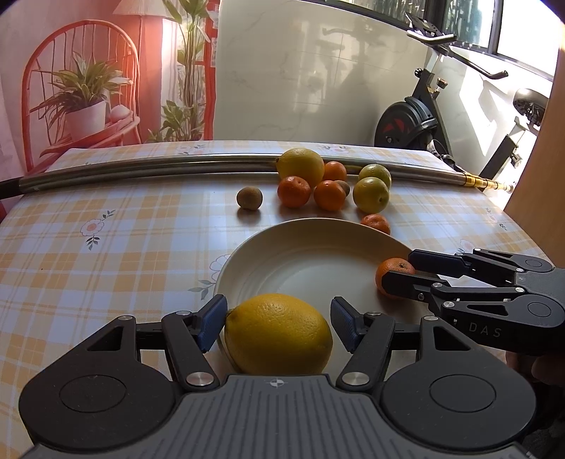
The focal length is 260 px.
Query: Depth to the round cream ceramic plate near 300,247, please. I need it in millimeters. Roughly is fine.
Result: around 244 mm
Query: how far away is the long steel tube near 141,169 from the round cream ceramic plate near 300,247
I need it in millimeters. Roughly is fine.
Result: around 248 mm
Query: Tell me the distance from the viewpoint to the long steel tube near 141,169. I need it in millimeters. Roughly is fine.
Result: around 323 mm
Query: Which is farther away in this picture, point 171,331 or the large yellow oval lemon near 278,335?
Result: the large yellow oval lemon near 278,335
